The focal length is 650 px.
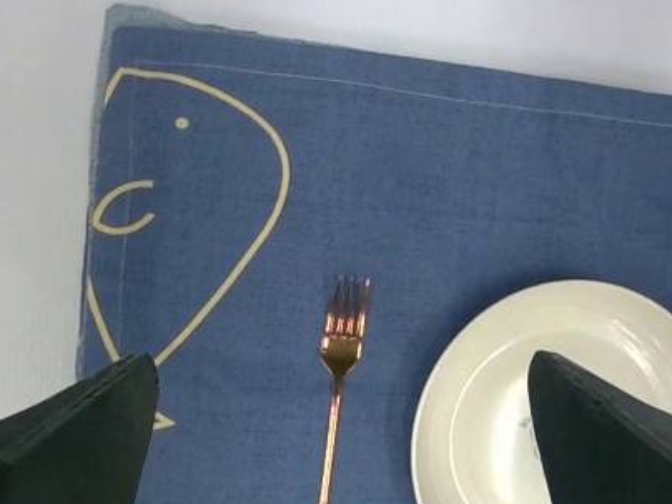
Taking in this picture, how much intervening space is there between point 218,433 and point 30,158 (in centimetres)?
18.7

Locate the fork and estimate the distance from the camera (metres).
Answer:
(331, 454), 0.375 metres

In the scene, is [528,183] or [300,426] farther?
[528,183]

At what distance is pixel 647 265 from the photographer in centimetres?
40.7

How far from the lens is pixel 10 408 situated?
35.5cm

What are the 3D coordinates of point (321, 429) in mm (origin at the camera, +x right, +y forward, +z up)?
(-8, 375, -104)

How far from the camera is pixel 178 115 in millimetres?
373

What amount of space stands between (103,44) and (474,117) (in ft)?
0.717

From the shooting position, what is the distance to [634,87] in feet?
1.355

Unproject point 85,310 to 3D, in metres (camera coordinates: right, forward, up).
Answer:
(-0.140, 0.361, -0.033)

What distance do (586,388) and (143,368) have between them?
9.1cm

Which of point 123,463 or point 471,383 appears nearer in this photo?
point 123,463

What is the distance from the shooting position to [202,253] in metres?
0.371

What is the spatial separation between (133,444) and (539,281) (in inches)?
12.30

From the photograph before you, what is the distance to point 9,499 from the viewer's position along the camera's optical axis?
8.4 cm

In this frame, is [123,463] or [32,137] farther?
[32,137]

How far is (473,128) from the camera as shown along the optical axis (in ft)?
1.297

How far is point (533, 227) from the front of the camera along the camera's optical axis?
398 millimetres
